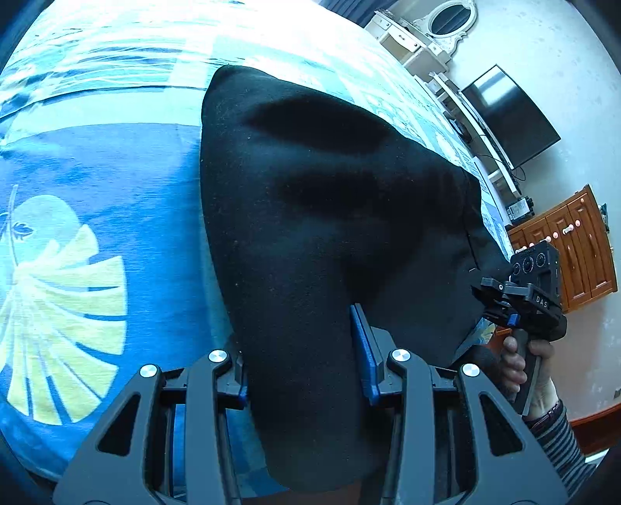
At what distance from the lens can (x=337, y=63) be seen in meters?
0.377

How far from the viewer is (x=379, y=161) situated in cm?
15.1

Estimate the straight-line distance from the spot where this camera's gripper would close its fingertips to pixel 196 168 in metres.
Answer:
0.121

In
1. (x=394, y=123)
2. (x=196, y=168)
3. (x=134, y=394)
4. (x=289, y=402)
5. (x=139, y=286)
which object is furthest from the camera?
(x=394, y=123)

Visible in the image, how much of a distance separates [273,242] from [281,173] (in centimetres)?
3.7

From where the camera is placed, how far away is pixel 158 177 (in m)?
0.127

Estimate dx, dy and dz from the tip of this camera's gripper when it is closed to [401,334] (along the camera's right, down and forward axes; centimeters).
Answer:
(6.1, 2.0, 1.2)

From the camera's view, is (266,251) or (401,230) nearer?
(266,251)

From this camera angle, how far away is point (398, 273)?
0.506ft

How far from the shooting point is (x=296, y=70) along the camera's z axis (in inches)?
10.87

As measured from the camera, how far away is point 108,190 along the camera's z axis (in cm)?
10.6

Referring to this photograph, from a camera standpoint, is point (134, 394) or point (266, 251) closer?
point (134, 394)

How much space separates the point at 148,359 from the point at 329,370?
3.52 inches

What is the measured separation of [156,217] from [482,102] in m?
2.318

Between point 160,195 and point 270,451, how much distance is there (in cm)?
14.8

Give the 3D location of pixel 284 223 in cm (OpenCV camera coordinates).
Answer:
(-1.1, -1.2, 10.2)

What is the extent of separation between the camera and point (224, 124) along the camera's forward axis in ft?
0.352

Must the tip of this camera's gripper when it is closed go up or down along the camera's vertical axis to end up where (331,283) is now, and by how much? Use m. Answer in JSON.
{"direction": "up", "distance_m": 0.021}

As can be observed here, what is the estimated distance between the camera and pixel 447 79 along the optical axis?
151.9cm

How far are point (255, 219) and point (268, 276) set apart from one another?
0.024 metres

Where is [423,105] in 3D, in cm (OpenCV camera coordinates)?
(36.7, -47.1, 60.5)

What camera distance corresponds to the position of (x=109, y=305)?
88mm

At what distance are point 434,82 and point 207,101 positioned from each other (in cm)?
245.7

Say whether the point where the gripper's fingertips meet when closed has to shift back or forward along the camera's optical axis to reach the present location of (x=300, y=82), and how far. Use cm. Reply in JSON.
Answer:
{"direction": "forward", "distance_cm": 13.2}

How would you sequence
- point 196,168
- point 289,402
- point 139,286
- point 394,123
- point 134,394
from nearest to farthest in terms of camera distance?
1. point 134,394
2. point 289,402
3. point 139,286
4. point 196,168
5. point 394,123

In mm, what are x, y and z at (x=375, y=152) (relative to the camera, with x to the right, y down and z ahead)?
(46, -69, 153)

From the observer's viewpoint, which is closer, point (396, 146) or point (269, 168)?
point (269, 168)
